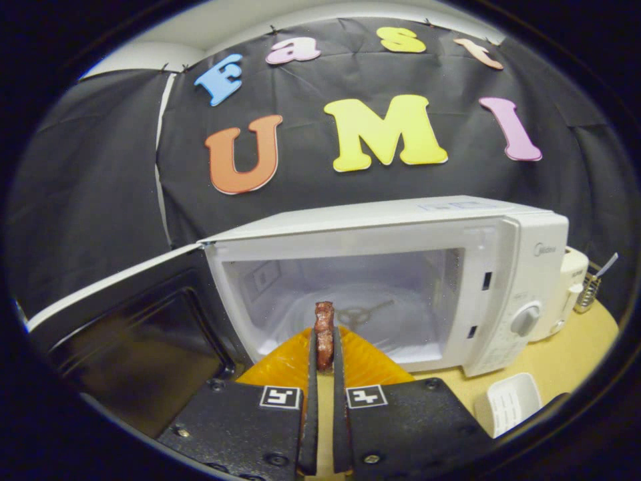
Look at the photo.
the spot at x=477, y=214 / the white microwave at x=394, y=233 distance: 8.6cm
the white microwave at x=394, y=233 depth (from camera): 19.3cm
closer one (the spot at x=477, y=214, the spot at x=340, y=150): The spot at x=477, y=214
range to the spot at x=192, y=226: 65.4cm
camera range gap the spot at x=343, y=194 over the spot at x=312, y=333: 48.5cm
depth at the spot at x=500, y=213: 15.0cm
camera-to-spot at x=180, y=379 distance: 15.5cm
